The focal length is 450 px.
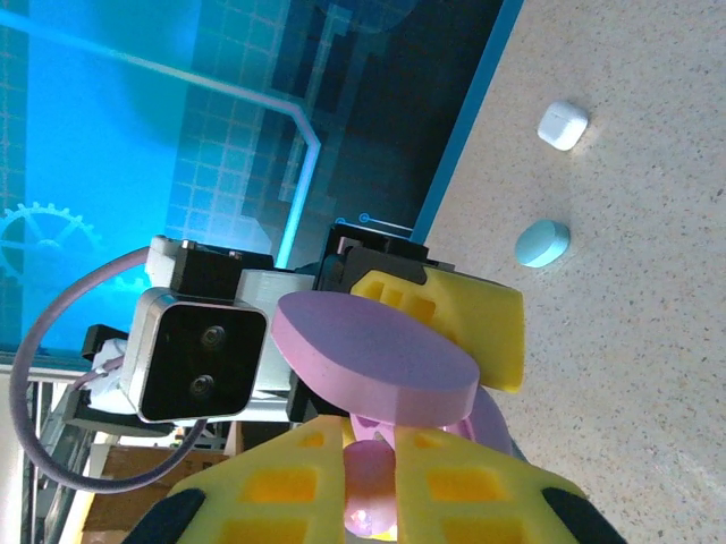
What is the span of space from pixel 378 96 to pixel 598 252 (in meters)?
0.428

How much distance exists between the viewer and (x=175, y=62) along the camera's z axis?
0.609 metres

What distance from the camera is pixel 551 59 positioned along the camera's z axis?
53.0 cm

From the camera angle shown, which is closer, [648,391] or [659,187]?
[648,391]

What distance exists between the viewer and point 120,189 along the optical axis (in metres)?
0.667

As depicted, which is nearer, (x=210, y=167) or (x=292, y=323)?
(x=292, y=323)

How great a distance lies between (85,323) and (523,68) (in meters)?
0.787

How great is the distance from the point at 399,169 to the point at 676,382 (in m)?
0.530

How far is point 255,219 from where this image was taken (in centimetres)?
73.8

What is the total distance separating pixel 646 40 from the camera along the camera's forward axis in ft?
1.350

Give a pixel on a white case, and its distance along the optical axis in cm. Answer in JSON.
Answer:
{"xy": [563, 125], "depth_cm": 46.2}

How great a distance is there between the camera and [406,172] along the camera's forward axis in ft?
2.504

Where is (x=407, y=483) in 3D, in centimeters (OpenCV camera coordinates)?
(0.6, 3.0, 6.4)

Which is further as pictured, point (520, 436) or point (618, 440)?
point (520, 436)

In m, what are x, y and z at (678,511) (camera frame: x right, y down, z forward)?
(0.224, 0.168, 0.314)

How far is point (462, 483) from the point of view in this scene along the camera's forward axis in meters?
0.071

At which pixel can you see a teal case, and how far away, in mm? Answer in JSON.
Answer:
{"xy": [542, 243], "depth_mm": 456}

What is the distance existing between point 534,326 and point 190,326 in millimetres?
406

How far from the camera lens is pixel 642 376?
0.356m
